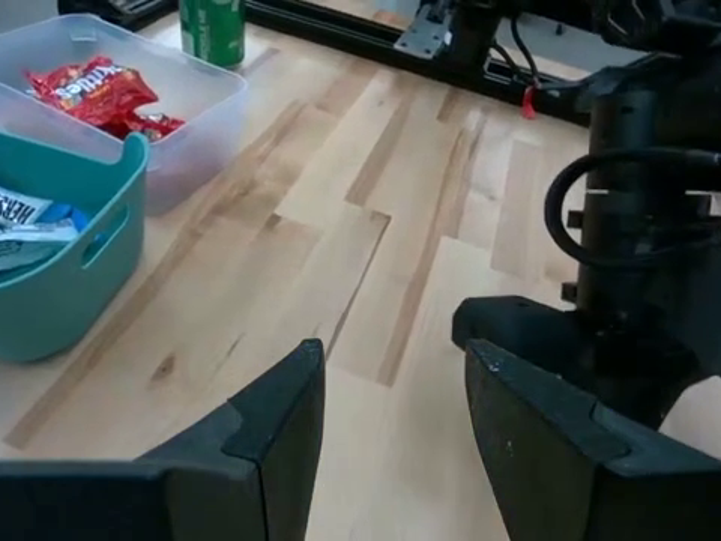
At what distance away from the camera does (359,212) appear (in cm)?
40.4

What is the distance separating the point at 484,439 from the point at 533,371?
0.057ft

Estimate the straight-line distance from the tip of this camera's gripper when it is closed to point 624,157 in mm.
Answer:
165

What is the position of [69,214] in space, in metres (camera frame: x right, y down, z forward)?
(-0.200, -0.039, 0.330)

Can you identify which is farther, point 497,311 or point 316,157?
point 316,157

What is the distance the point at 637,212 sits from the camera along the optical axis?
22.5 centimetres

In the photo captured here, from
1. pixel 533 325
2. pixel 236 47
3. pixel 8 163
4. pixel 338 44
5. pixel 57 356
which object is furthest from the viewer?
pixel 338 44

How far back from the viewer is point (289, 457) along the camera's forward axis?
7.2cm

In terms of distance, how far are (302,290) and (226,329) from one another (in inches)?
2.36

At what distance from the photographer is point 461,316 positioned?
25.7 centimetres

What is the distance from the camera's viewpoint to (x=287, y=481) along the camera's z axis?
71 millimetres

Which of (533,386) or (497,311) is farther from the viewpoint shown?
(497,311)

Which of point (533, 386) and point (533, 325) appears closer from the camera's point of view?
point (533, 386)

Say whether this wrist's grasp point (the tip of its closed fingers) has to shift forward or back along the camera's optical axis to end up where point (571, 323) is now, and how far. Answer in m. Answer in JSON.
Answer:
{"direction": "forward", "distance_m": 0.135}

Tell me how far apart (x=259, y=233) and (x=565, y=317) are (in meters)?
0.222

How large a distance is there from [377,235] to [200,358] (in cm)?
16.9

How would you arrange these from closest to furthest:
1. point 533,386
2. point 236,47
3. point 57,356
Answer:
point 533,386
point 57,356
point 236,47

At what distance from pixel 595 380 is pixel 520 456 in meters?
0.185

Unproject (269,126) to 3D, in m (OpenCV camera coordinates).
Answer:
(-0.088, -0.138, 0.468)

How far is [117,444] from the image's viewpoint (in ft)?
0.802

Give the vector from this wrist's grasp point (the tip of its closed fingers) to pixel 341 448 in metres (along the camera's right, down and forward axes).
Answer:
(-0.019, 0.077, 0.155)

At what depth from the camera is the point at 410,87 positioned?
578 mm

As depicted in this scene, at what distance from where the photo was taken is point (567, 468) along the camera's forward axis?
65 mm

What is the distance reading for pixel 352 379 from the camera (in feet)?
0.969

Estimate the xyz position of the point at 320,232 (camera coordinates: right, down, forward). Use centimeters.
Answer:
(-3.1, -3.0, 38.0)

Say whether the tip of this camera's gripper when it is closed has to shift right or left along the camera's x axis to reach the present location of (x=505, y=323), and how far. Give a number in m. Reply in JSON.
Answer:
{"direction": "right", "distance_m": 0.062}

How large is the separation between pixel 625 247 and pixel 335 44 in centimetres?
49.6
